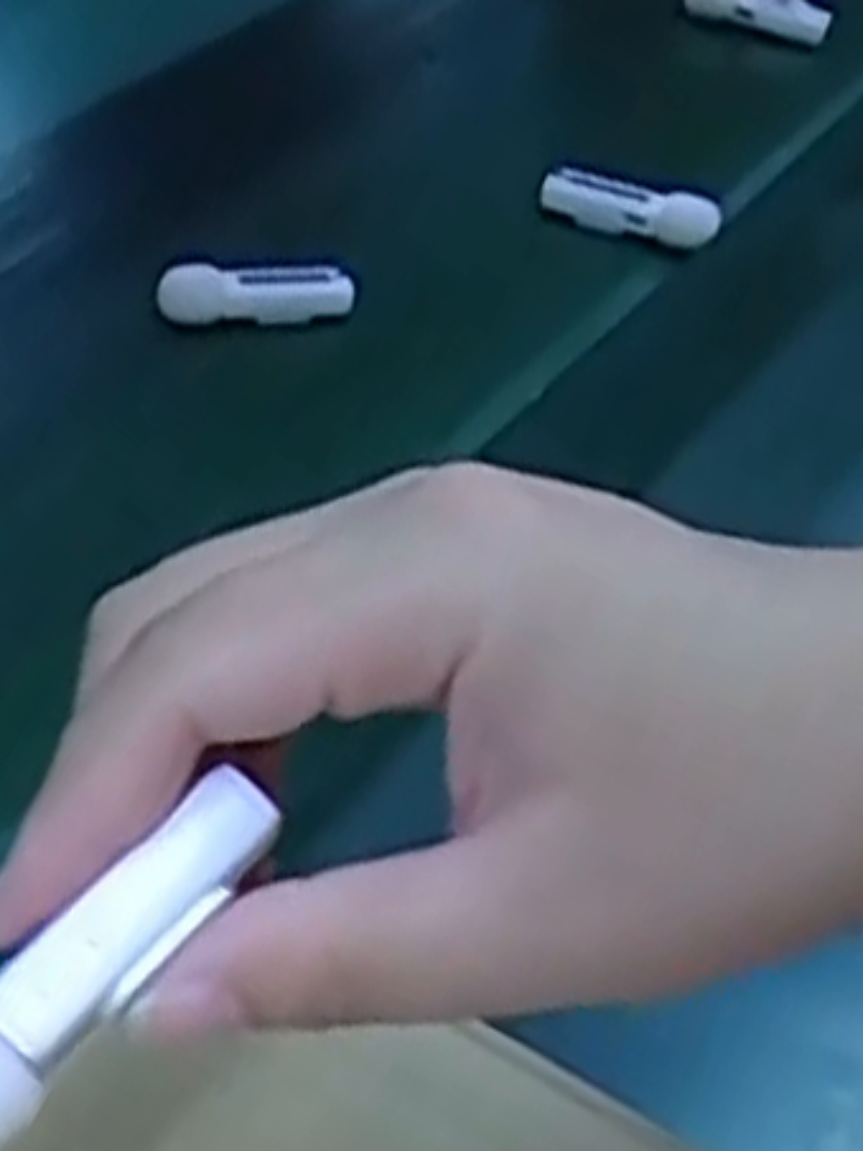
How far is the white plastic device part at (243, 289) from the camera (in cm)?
65.4
